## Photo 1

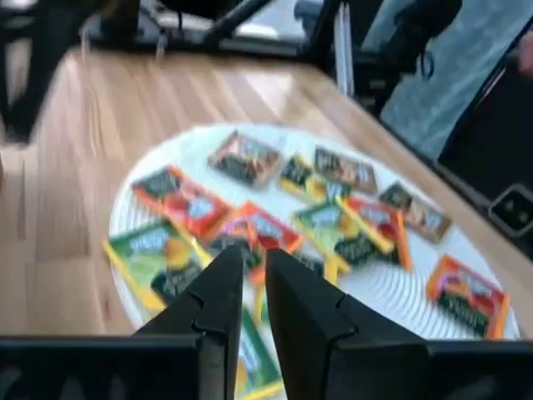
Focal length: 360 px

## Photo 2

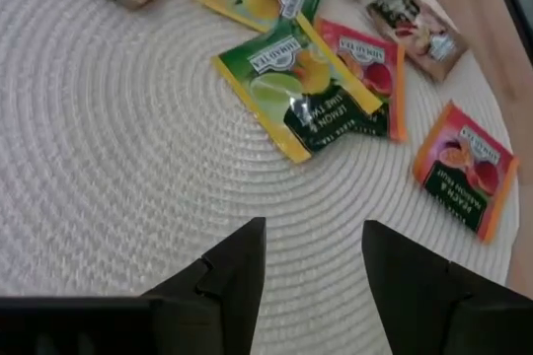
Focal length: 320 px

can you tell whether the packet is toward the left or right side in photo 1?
right

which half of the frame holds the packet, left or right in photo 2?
right

